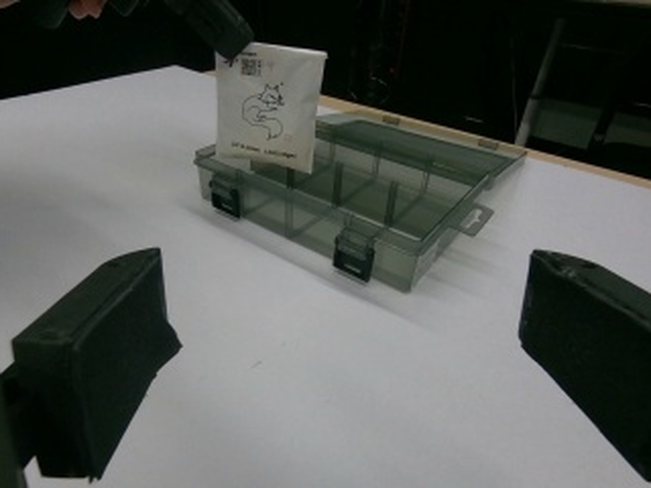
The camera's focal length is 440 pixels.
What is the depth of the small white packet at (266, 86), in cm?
30.5
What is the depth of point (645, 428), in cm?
6.8
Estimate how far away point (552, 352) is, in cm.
9.0
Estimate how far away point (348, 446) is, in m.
0.195
